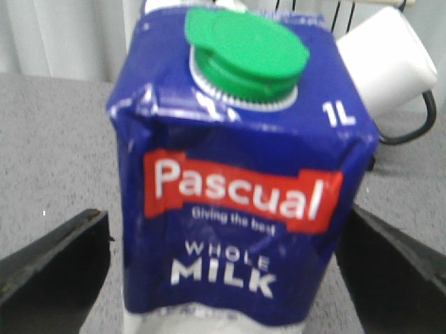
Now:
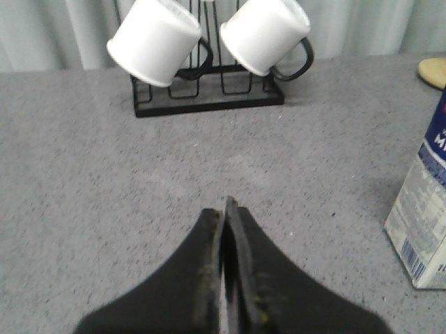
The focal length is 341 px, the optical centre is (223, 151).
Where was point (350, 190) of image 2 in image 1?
out of view
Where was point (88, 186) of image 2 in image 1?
hidden
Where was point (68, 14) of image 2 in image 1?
[122, 20]
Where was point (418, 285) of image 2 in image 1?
out of view
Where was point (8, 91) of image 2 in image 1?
[37, 98]
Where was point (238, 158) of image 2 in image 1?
hidden
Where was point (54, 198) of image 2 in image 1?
hidden
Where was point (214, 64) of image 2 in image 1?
hidden
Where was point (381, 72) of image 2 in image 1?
out of view
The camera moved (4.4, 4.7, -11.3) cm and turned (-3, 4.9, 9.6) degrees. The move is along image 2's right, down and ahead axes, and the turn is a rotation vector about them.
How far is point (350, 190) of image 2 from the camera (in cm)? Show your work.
In image 1: out of view, so can't triangulate
Depth by eye ≈ 37.8 cm
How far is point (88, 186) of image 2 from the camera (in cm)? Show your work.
In image 1: hidden, so can't triangulate
Depth by eye ≈ 37.7 cm
